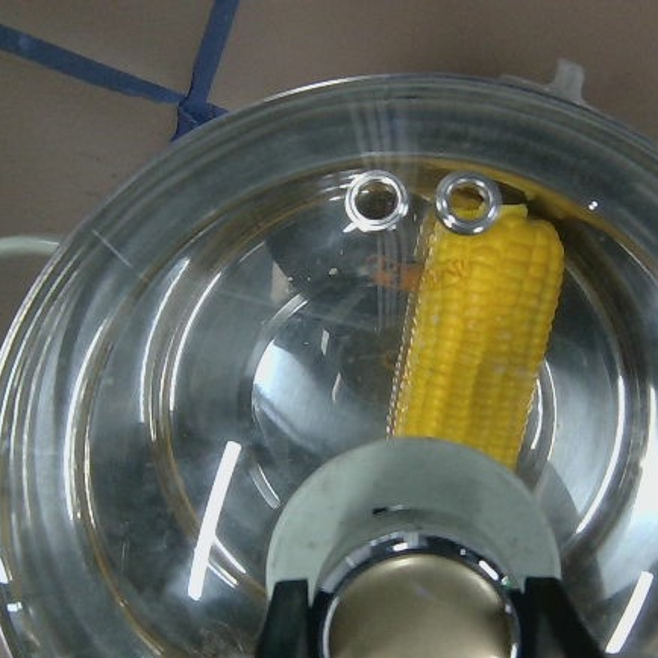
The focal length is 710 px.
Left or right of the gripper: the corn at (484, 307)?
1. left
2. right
2
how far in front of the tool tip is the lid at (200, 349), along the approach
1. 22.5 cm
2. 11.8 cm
2
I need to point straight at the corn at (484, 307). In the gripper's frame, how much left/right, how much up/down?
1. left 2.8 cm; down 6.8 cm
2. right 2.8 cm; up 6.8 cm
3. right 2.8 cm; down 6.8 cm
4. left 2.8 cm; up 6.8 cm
2
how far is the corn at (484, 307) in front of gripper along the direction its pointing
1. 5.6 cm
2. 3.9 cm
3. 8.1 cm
3
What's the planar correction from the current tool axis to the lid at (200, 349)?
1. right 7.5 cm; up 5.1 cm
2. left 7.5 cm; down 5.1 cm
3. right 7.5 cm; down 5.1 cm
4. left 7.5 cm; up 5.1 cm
4
